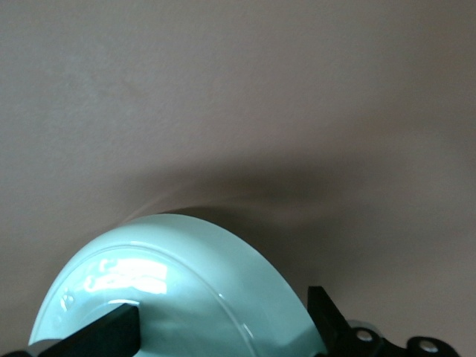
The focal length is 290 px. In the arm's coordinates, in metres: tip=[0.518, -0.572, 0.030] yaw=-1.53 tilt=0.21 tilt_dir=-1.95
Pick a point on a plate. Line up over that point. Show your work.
Plate: pixel (210, 297)
Where the gripper would land: (222, 290)
Gap right in the image ≈ -0.009 m
Gap up in the image ≈ 0.019 m (measured parallel to the ground, though from here the point appears below the landing spot)
Image right, in the arm's axes = (cos(yaw), sin(yaw)) = (cos(-1.53), sin(-1.53)) = (0.041, -0.999)
Image up, in the arm's axes = (-sin(yaw), cos(yaw)) = (0.999, 0.041)
Move = gap right × image right + gap up × image up = -0.009 × (0.041, -0.999) + 0.019 × (0.999, 0.041) = (0.019, 0.010) m
New position = tip + move = (0.518, -0.572) + (0.019, 0.010) = (0.537, -0.562) m
Distance to move = √(0.019² + 0.010²) = 0.021 m
Lined up to begin with (within 0.02 m)? 0.021 ≥ 0.02, so no
